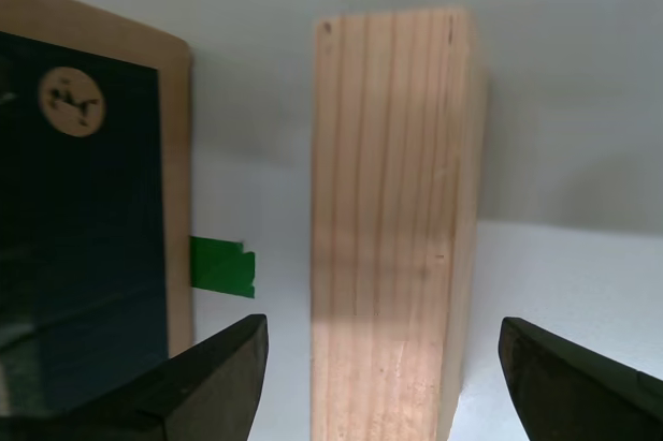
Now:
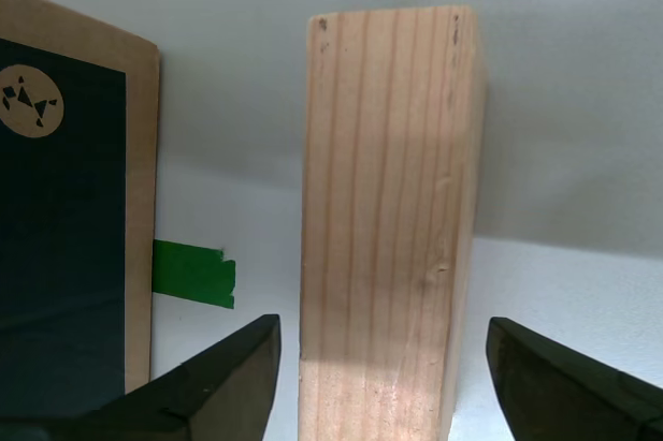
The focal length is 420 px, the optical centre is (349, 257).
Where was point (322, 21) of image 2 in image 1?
[327, 26]
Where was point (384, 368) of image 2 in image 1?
[388, 348]
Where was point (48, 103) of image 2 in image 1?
moved
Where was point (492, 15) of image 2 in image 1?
[494, 8]
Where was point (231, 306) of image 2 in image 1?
[252, 295]
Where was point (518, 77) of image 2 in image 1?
[520, 69]
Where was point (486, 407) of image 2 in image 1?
[491, 386]
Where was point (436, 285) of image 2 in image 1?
[435, 271]
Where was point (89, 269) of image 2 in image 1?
moved
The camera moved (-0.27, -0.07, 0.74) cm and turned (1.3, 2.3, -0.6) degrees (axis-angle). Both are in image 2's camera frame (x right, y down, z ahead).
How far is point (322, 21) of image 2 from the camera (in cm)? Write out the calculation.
Same point in image 1: (327, 26)
Lens distortion: small
With the camera's turn undone = (327, 26) rotated by (-1.3, -2.3, 0.6) degrees = (313, 37)
Parallax in y = 37 - 21 = 16 px
Pixels from centre = 37 - 257 = -220 px
Depth = (focal length · move down - pixels from centre · move ahead) / parallax = (420 · (-0.07) - (-220) · 0.74) / 16 = (-29.4 - (-162.8)) / 16 = 133.4 / 16 = 8.3 cm
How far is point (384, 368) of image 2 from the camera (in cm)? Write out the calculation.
Same point in image 1: (388, 348)
Lens distortion: small
With the camera's turn undone = (388, 348) rotated by (-1.3, -2.3, 0.6) degrees = (370, 358)
Parallax in x = 370 - 384 = -14 px
Pixels from centre = 370 - 349 = 21 px
Depth = (focal length · move right - pixels from centre · move ahead) / parallax = (420 · (-0.27) - 21 · 0.74) / (-14) = (-113.4 - 15.54) / (-14) = -128.94 / (-14) = 9.2 cm
